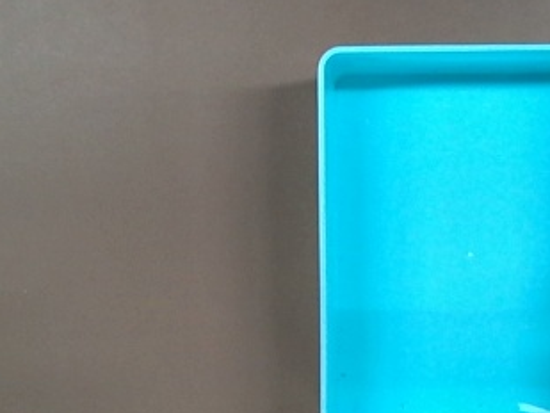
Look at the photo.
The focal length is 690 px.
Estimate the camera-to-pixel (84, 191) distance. 57.7cm.
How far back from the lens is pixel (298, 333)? 57.4cm.
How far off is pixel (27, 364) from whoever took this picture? 59.9cm.
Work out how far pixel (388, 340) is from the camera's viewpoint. 56.5cm.
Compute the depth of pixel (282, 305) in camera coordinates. 57.2cm.
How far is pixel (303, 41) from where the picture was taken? 54.8cm.
